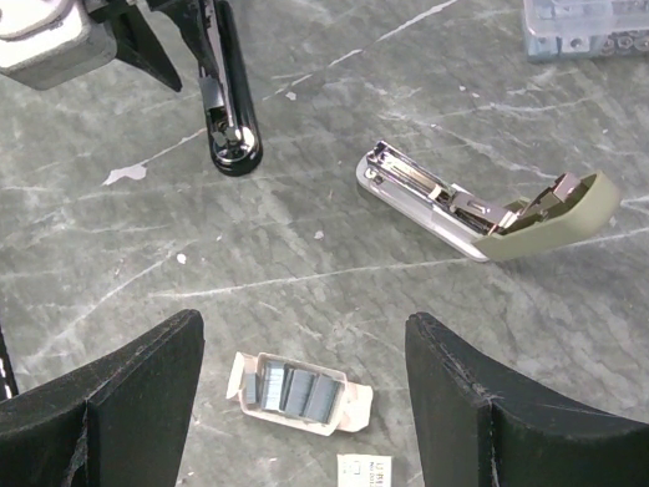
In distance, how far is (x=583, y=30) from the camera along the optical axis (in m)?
0.344

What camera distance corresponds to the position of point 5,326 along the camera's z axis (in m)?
0.368

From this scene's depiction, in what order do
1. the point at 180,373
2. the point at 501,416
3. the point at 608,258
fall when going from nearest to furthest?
1. the point at 501,416
2. the point at 180,373
3. the point at 608,258

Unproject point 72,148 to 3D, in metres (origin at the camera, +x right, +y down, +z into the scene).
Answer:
(-0.192, -0.072, 0.411)

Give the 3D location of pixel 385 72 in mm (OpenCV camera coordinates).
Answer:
(44, -124, 395)

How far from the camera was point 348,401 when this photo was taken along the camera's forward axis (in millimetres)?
315

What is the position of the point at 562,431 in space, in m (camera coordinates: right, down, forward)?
(0.027, 0.021, 0.060)

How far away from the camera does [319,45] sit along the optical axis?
41.2 centimetres

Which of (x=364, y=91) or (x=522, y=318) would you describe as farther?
(x=364, y=91)

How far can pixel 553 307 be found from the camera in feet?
1.056

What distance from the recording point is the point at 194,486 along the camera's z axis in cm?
31.5

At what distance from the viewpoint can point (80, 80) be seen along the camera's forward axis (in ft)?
1.421

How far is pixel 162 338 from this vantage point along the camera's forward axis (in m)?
0.122

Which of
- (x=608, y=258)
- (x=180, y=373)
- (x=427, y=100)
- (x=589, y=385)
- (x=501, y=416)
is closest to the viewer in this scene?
(x=501, y=416)

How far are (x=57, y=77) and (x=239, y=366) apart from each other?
0.602 feet

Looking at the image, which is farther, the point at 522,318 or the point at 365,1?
the point at 365,1

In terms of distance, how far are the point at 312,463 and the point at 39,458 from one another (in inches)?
10.49

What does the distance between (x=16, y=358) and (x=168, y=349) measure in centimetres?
29.8

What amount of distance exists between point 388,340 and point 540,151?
0.528 ft

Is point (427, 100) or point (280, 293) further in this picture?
point (427, 100)

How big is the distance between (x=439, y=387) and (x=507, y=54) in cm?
34.2

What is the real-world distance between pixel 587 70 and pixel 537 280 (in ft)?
0.515

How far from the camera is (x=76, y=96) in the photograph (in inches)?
16.86
